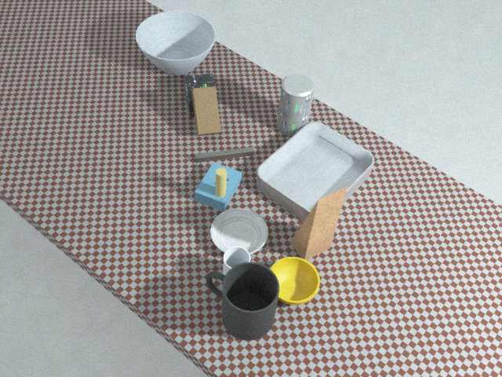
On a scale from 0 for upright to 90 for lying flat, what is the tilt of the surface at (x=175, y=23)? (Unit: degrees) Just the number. 27
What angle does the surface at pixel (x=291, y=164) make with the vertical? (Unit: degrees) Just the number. 90
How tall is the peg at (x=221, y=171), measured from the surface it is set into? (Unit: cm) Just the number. 6.3
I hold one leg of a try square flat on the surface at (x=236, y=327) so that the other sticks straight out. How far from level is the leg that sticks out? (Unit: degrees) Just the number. 0
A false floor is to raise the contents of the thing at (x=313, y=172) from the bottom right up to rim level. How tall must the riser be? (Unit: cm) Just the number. 3.4
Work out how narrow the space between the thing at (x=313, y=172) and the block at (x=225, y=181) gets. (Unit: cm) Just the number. 3.0
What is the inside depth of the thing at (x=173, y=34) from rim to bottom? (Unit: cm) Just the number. 7.7
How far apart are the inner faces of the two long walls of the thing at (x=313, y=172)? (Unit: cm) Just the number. 15.8
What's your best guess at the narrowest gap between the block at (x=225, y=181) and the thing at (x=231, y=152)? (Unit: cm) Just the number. 2.6
